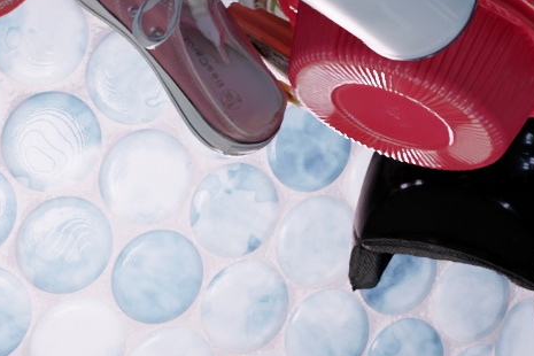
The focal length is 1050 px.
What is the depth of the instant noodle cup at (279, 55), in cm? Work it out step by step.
Edge pixels: (255, 7), (349, 138)
Actual size ~ 13.6 cm
Apparent size = sqrt((349 - 255)**2 + (138 - 7)**2) = 161 px
Depth = focal length * actual size / apparent size = 1050 * 13.6 / 161 = 88.7 cm
